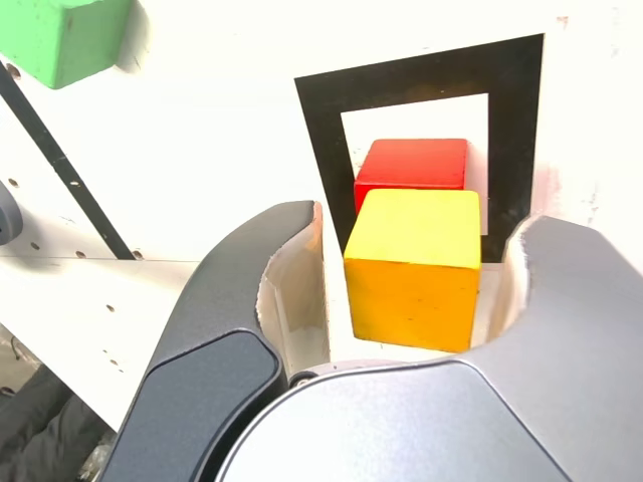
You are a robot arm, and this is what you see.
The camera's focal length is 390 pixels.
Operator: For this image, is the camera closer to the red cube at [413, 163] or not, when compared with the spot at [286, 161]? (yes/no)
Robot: Yes.
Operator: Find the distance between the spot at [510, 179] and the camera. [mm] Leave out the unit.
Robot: 172
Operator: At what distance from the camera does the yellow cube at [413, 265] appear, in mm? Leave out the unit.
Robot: 106
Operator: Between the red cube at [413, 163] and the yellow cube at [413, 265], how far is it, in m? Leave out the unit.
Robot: 0.063
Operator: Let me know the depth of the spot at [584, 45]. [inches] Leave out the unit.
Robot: 5.3
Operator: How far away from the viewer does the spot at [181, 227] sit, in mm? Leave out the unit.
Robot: 261
